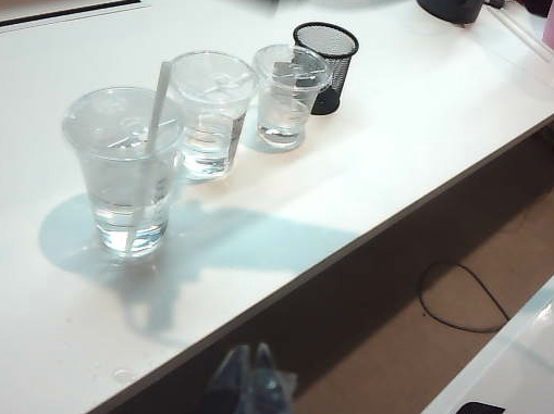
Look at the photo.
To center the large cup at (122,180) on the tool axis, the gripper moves 14 cm left and 13 cm down.
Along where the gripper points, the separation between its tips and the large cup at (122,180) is 30 cm.
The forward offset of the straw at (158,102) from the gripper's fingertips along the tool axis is 34 cm.
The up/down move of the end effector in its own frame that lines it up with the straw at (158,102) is 8 cm down.
